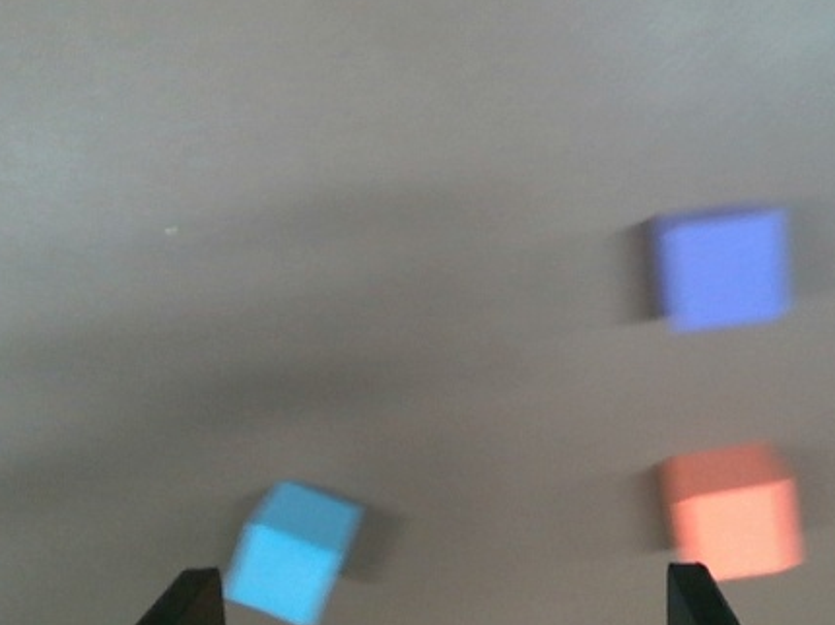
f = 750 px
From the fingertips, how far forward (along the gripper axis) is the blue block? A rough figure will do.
Around 31 cm
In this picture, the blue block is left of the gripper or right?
Left
